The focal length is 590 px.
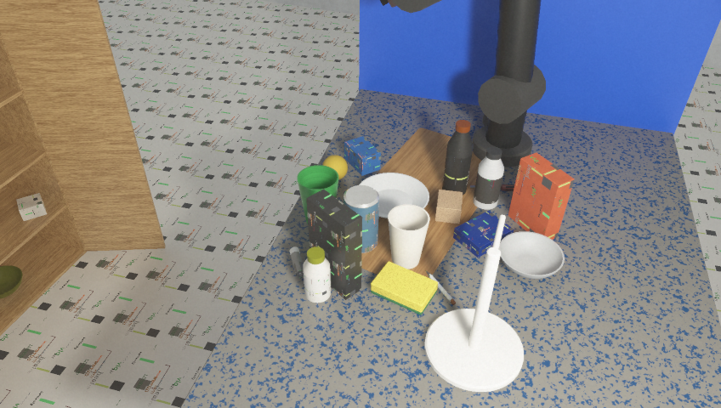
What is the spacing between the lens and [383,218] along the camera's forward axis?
1.232 metres

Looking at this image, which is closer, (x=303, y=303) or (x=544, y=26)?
(x=303, y=303)

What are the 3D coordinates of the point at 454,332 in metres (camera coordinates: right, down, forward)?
(0.156, 0.214, 0.988)

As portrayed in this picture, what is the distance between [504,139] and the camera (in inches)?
53.45

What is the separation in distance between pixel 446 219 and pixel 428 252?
0.098 m

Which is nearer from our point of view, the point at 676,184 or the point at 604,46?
the point at 676,184

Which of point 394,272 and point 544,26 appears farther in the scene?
point 544,26

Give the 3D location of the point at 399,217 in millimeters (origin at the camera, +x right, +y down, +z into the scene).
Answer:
(72, 25, 1108)

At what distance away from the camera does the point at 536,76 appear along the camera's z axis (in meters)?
1.301

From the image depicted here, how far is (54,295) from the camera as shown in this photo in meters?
2.182

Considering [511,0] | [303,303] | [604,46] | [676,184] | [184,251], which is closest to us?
[303,303]

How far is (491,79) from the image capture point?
127.4 centimetres

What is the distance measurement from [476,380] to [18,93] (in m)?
1.715

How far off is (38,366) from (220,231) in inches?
32.11

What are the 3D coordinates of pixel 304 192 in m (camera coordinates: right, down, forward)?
(-0.107, -0.022, 1.142)

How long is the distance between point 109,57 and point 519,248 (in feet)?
4.605

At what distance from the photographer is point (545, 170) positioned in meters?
1.117

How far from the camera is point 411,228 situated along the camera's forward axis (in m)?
1.124

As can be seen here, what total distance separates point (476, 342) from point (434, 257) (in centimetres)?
23.0

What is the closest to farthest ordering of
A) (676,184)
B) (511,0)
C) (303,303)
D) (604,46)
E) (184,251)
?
(303,303)
(511,0)
(676,184)
(604,46)
(184,251)

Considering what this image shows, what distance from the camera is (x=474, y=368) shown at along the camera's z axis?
36.77 inches

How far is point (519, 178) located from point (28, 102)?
1611 mm

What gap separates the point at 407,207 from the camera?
110.1 cm
